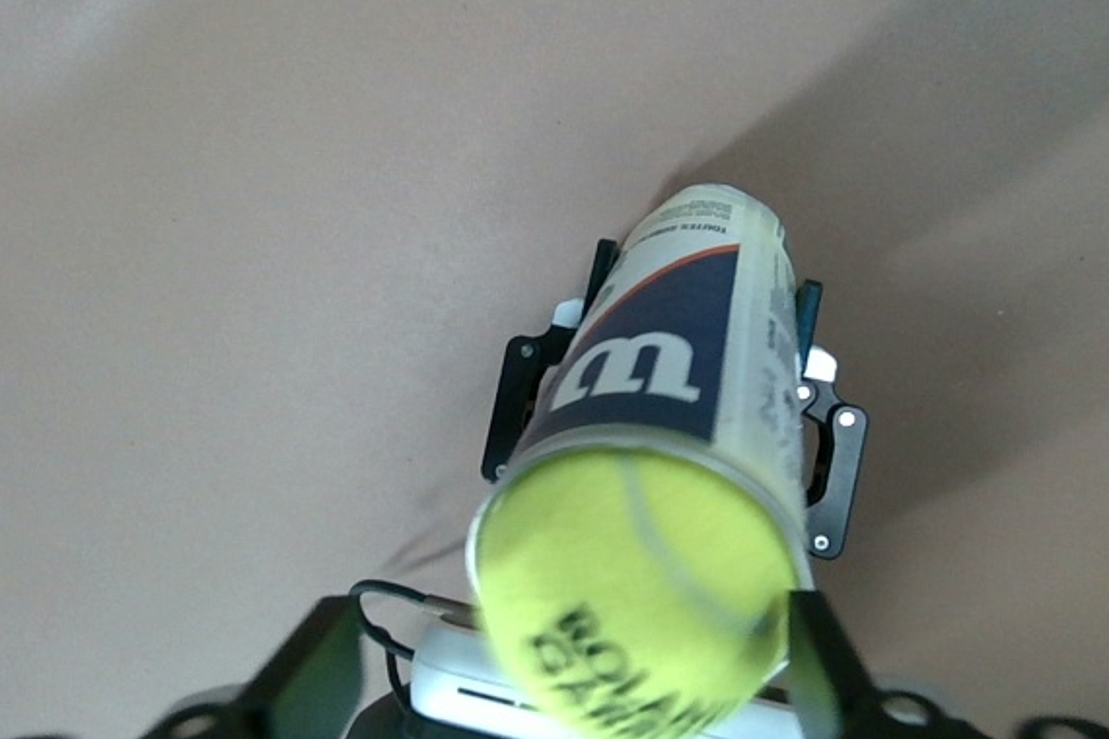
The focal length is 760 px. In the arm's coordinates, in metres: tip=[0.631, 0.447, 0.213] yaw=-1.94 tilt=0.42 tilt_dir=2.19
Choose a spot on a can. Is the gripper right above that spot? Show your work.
Can: pixel (679, 368)
Spot straight below the gripper: (575, 607)
Error right in the picture ≈ 0.017 m
Error up in the picture ≈ 0.044 m
Picture right, in the arm's axes = (cos(yaw), sin(yaw)) = (cos(-1.94), sin(-1.94)) = (-0.361, -0.933)
Picture up, in the arm's axes = (-sin(yaw), cos(yaw)) = (0.933, -0.361)
Move = error right × picture right + error up × picture up = 0.017 × (-0.361, -0.933) + 0.044 × (0.933, -0.361) = (0.035, -0.032) m
Target = tip + move = (0.631, 0.447) + (0.035, -0.032) = (0.666, 0.415) m
Distance to move = √(0.035² + (-0.032)²) = 0.047 m
Lined up (within 0.02 m)? 0.047 ≥ 0.02, so no
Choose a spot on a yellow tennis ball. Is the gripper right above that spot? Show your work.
Yellow tennis ball: pixel (635, 578)
Spot straight below the gripper: (575, 607)
Error right in the picture ≈ 0.016 m
Error up in the picture ≈ 0.021 m
Picture right, in the arm's axes = (cos(yaw), sin(yaw)) = (cos(-1.94), sin(-1.94)) = (-0.361, -0.933)
Picture up, in the arm's axes = (-sin(yaw), cos(yaw)) = (0.933, -0.361)
Move = error right × picture right + error up × picture up = 0.016 × (-0.361, -0.933) + 0.021 × (0.933, -0.361) = (0.014, -0.023) m
Target = tip + move = (0.631, 0.447) + (0.014, -0.023) = (0.645, 0.424) m
Distance to move = √(0.014² + (-0.023)²) = 0.027 m
Lined up (within 0.02 m)? 0.027 ≥ 0.02, so no
